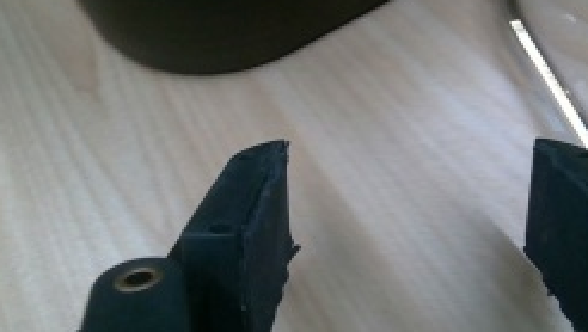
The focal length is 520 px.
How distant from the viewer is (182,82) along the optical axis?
144mm

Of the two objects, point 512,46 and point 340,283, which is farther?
point 512,46

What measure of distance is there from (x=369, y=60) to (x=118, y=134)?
68mm

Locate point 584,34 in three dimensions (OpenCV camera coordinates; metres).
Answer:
(0.079, -0.036, 0.130)

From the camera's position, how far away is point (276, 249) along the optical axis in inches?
3.27

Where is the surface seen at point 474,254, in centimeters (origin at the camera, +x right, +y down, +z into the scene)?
(3.9, 1.9, 10.8)

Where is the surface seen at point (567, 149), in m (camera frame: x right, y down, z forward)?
(0.046, -0.003, 0.081)

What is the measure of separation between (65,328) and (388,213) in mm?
72

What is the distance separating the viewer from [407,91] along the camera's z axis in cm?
13.1

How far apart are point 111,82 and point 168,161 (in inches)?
1.30

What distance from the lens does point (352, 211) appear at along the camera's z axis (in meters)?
0.118

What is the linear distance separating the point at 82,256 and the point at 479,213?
89 mm

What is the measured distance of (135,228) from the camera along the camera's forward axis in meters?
0.125

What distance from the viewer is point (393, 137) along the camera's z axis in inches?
4.93

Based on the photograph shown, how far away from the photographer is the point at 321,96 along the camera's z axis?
5.31 inches

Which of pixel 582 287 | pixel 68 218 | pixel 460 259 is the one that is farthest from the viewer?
pixel 68 218

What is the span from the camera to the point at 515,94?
0.125 m

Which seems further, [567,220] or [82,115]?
[82,115]

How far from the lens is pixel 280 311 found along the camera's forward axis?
0.110 metres

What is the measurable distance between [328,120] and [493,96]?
0.139ft

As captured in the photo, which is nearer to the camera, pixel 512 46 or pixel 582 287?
pixel 582 287

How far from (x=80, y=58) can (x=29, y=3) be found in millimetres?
32

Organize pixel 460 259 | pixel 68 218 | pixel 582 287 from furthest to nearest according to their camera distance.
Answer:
1. pixel 68 218
2. pixel 460 259
3. pixel 582 287
